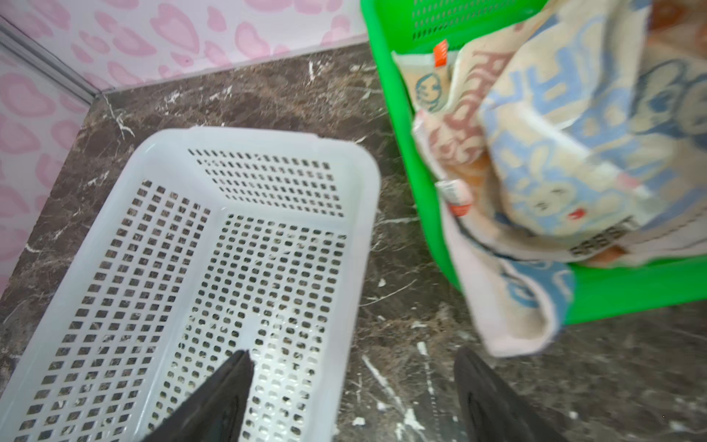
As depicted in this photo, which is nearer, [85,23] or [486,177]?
[486,177]

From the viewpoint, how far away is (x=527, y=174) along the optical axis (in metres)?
0.18

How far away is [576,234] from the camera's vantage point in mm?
200

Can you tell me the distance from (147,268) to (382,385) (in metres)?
0.27

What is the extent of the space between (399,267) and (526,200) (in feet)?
0.42

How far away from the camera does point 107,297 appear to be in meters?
0.24

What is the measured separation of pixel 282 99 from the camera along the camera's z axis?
38.7 centimetres

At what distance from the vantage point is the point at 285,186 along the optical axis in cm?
26.5

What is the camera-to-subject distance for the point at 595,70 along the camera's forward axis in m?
0.19

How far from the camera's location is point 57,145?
19.77 inches

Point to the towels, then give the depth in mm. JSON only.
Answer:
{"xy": [554, 160], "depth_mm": 172}

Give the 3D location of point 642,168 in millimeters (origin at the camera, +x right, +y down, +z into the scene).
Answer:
(227, -39, 193)

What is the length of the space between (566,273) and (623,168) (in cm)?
11.5

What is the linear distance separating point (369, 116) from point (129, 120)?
1.479 ft

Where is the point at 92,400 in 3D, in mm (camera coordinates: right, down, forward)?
(-248, 160, 236)

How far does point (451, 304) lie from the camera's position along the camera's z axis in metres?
0.24

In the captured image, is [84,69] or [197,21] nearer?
[197,21]

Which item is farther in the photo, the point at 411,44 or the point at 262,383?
the point at 411,44
